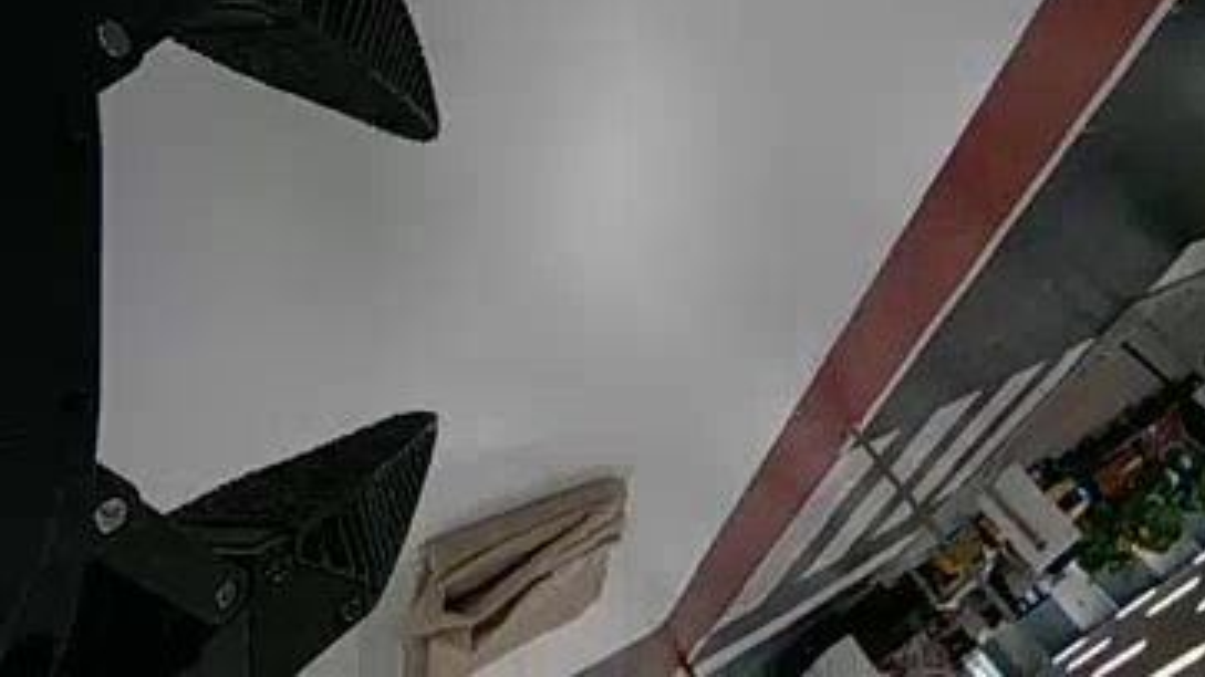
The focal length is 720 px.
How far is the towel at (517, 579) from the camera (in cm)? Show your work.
Actual span ~ 17.4 cm
Edge pixels: (410, 622), (614, 542)
Apparent span = sqrt((614 - 410)**2 + (622 - 542)**2) = 219 px
Depth = focal length * actual span / apparent span = 720 * 17.4 / 219 = 57.2 cm
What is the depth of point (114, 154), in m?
0.238
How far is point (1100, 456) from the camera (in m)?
9.134
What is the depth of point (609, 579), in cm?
81.0
